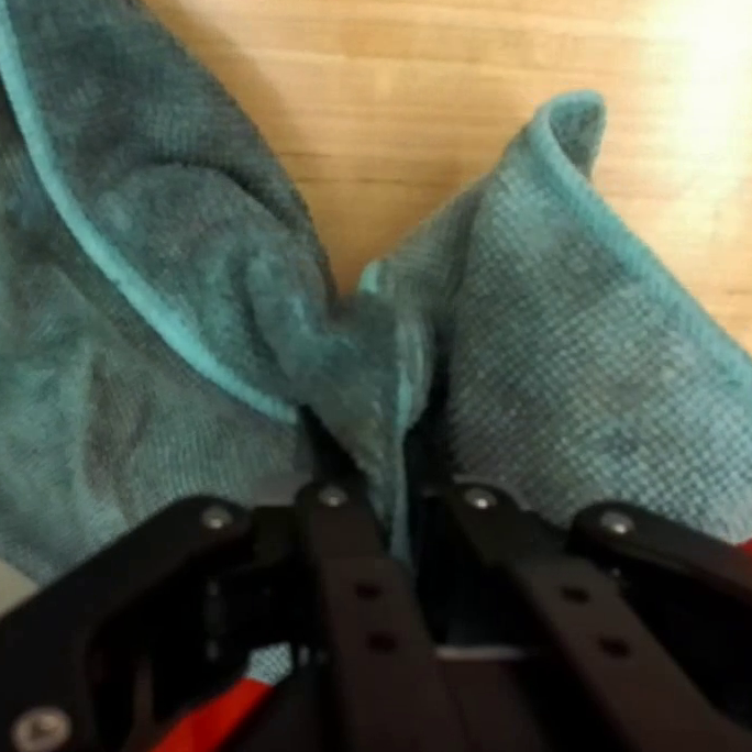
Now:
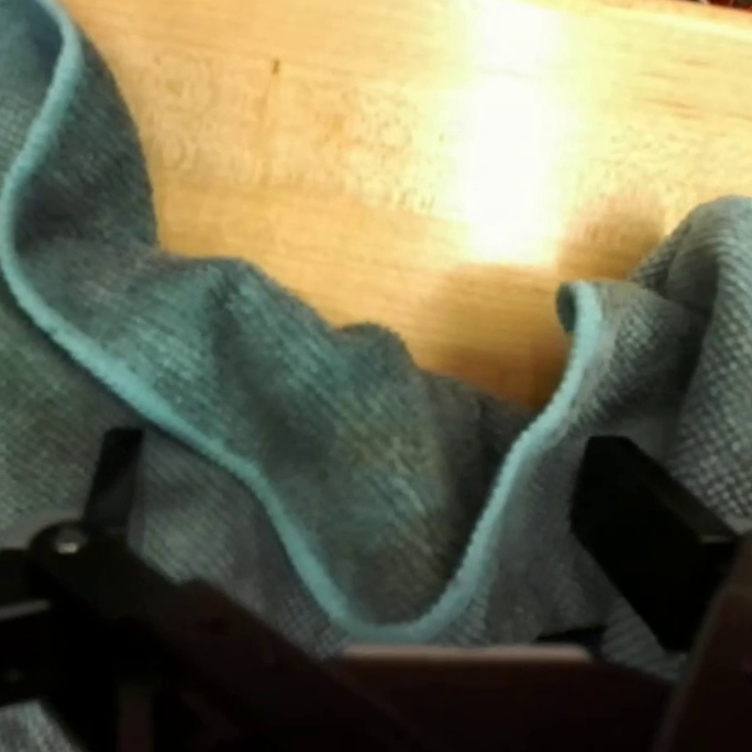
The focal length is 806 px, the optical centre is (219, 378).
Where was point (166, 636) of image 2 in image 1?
on the gripper
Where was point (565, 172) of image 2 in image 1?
out of view
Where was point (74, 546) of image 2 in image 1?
on the gripper
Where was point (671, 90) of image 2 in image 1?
out of view
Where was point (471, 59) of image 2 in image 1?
out of view
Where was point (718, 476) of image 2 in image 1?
moved
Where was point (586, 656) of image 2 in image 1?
on the gripper
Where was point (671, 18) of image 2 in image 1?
out of view
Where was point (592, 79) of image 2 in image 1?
out of view
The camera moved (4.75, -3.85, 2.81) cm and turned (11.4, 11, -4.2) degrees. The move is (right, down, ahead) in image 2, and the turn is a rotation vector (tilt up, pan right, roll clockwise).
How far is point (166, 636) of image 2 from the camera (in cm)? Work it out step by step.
In image 1: it moves with the camera, so can't triangulate
Depth ≈ 8.7 cm
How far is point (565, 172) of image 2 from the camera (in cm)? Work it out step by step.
In image 1: out of view, so can't triangulate
Depth ≈ 17.2 cm
